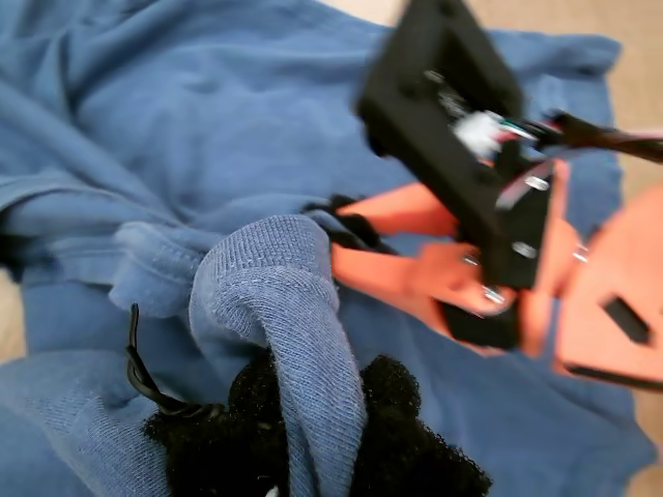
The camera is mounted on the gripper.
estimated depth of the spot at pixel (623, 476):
21.0 cm
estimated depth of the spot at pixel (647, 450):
21.2 cm
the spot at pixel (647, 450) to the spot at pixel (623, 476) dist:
2.2 cm
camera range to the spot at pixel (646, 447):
21.3 cm
